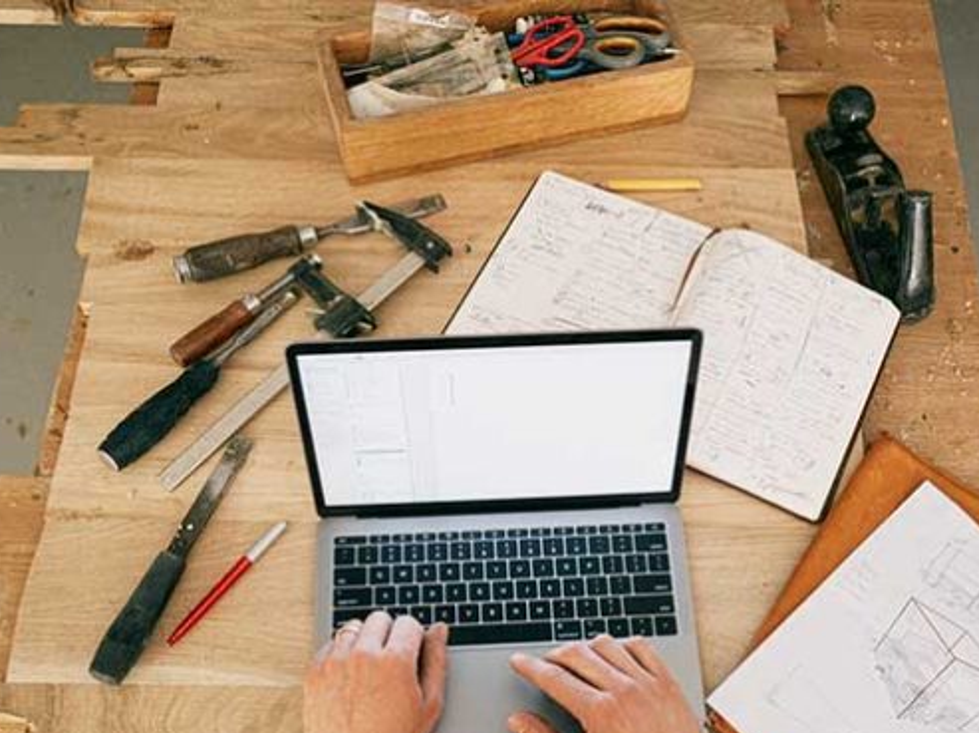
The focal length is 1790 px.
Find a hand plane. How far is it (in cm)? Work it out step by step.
Location: (874, 205)
Edges: (831, 96), (920, 318)
Apparent size = √((920 − 831)² + (318 − 96)²) = 239 px
Actual size ≈ 21.5 cm
Depth = focal length × actual size / apparent size = 1790 × 21.5 / 239 = 161.0 cm
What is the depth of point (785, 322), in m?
1.53
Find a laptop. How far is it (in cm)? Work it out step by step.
Location: (503, 501)
Edges: (288, 362), (694, 628)
Apparent size = √((694 − 288)² + (628 − 362)²) = 485 px
Actual size ≈ 38.2 cm
Depth = focal length × actual size / apparent size = 1790 × 38.2 / 485 = 141.0 cm
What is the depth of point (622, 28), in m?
1.66
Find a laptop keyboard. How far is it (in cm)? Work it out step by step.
Location: (515, 583)
Edges: (332, 579), (670, 583)
Apparent size = √((670 − 332)² + (583 − 579)²) = 338 px
Actual size ≈ 26.8 cm
Depth = focal length × actual size / apparent size = 1790 × 26.8 / 338 = 141.9 cm
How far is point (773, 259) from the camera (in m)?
1.56
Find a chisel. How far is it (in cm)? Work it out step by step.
Location: (282, 243)
Edges: (173, 271), (443, 201)
Apparent size = √((443 − 173)² + (271 − 201)²) = 279 px
Actual size ≈ 24.2 cm
Depth = focal length × actual size / apparent size = 1790 × 24.2 / 279 = 155.3 cm
